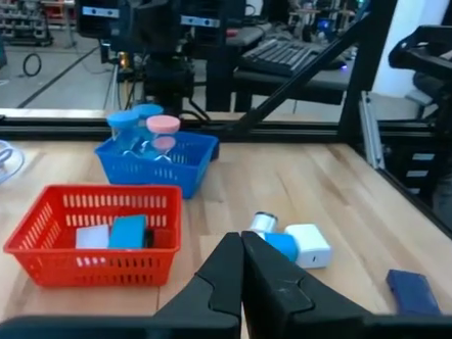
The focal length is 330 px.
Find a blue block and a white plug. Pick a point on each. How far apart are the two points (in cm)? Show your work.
Blue block: at (129, 228), depth ≈ 34.7 cm
White plug: at (315, 251), depth ≈ 34.3 cm
Offset in the image plane ≈ 19.5 cm
Depth offset = 34.7 − 34.3 = 0.4 cm
Straight-line distance = √(offset in the image plane² + depth offset²) = √(19.5² + 0.4²) = 19.5 cm
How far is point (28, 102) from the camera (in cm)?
312.5
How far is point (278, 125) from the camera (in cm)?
68.0
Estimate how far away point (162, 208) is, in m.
0.386
